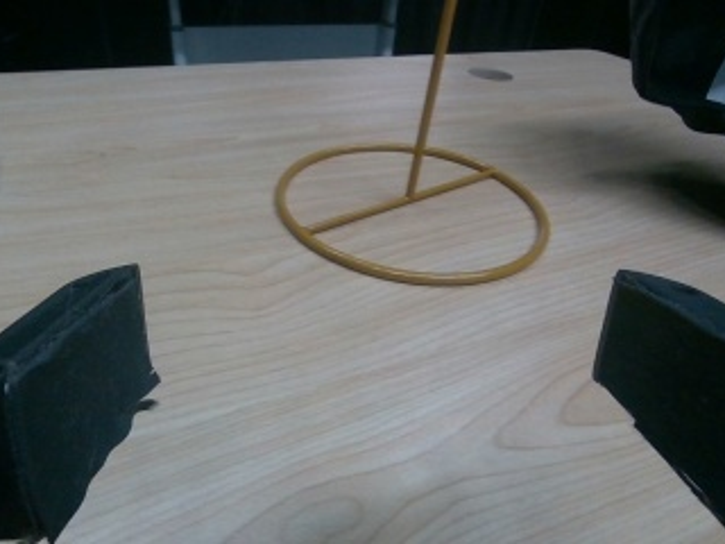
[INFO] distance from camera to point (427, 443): 16.8 cm
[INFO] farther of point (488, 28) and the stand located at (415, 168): point (488, 28)
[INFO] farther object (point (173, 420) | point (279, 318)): point (279, 318)
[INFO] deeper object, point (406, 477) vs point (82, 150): point (82, 150)
